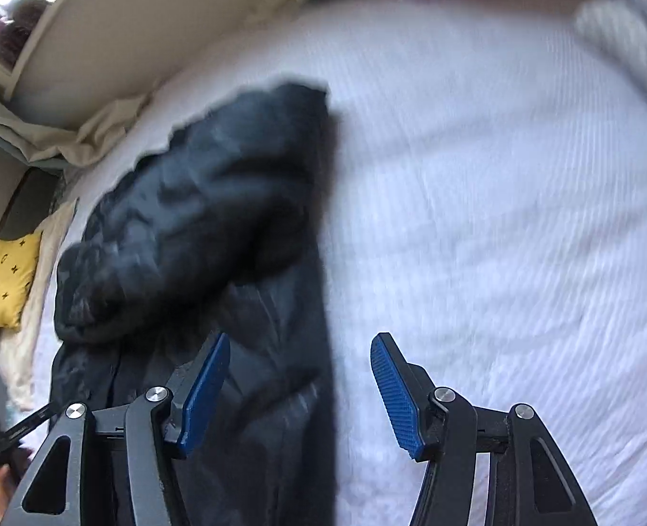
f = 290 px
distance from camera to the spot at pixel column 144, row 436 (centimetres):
5.1
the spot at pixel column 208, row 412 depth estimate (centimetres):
7.9
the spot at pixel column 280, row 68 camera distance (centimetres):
37.5
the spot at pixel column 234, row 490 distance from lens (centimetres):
11.7
